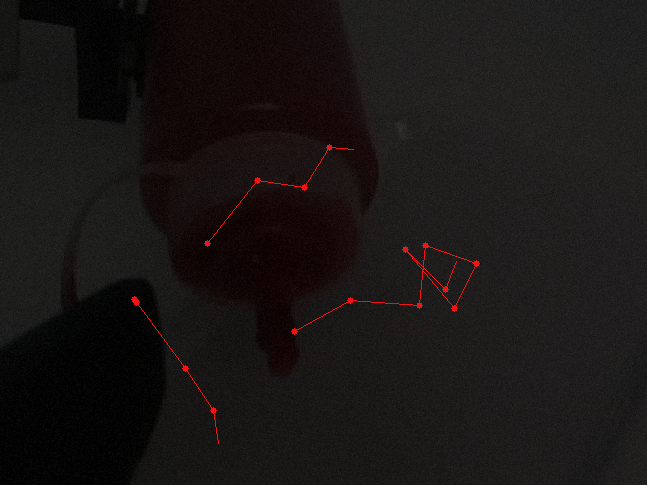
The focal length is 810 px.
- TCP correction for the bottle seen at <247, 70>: left: 1.9 inches; up: 0.9 inches
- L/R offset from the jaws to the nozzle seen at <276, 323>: left: 1.4 inches
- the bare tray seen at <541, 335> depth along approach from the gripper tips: 7.5 inches
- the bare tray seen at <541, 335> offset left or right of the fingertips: right: 1.7 inches
